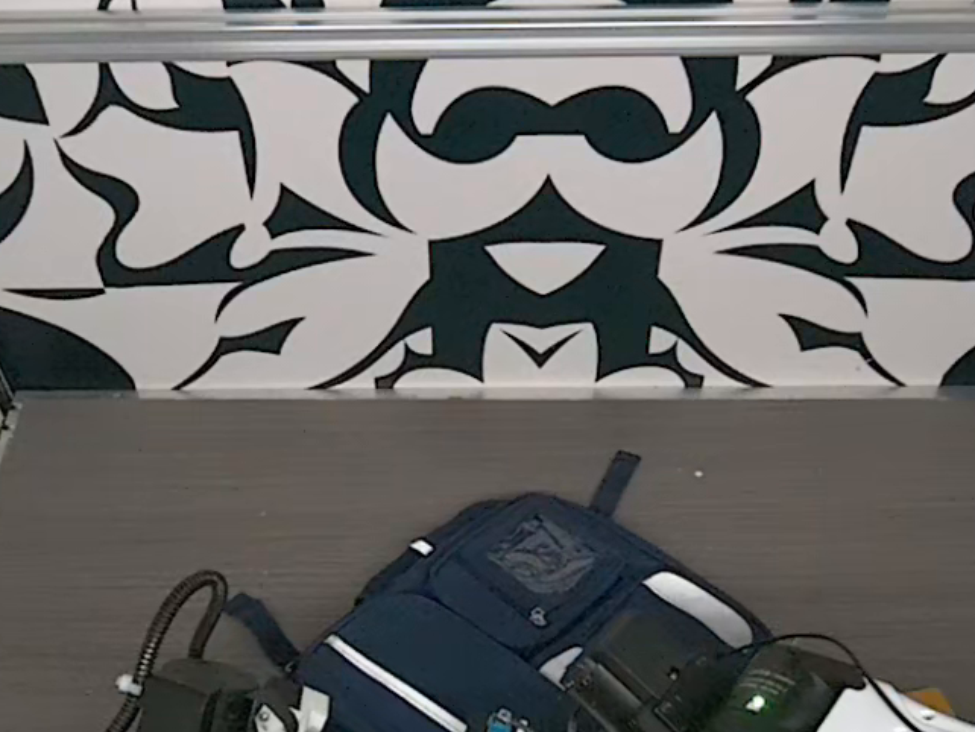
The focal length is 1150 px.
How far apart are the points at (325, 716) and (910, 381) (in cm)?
81.9
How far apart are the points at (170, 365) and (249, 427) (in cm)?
11.3
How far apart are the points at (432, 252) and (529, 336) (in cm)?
14.7
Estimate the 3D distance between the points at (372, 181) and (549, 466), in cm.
32.6
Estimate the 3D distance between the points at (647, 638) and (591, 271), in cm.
62.0
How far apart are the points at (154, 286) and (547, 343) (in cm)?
41.6
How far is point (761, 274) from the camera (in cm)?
118.3
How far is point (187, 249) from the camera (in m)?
1.15
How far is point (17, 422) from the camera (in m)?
1.24
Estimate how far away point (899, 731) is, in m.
0.55
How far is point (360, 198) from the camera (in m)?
1.11
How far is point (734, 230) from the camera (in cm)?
114.3
